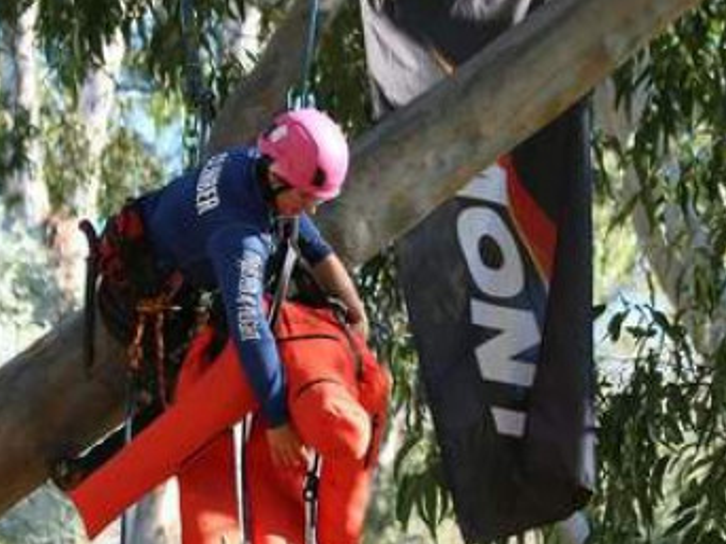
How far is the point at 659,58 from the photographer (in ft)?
43.1

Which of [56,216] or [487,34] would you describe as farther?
[56,216]

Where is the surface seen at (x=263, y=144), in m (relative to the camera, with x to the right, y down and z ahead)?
(-0.19, -0.24, 7.84)

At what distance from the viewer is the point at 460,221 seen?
9164 mm

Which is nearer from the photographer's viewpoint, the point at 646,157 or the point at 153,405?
the point at 153,405

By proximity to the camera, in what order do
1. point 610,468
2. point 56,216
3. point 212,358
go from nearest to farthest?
point 212,358, point 610,468, point 56,216

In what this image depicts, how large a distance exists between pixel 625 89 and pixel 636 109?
4783 millimetres

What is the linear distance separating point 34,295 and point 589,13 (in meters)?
19.7

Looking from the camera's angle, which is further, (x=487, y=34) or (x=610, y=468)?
(x=610, y=468)

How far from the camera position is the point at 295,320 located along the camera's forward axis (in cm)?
797

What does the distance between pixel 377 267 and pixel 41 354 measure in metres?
4.42

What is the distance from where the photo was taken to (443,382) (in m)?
9.06

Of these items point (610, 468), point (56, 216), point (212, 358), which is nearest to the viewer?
point (212, 358)

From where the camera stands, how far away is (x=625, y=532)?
12.3 meters

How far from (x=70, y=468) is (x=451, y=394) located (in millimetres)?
1105

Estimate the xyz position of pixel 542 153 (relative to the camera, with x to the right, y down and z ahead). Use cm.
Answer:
(41, -27, 931)

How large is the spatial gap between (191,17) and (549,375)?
1976 mm

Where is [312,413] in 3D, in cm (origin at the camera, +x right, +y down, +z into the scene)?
(-10, 27, 767)

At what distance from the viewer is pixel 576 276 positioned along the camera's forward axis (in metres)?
9.22

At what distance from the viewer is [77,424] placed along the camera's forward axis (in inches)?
324

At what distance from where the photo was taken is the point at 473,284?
9.13m

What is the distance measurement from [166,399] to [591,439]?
132 cm

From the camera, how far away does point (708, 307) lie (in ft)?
42.4
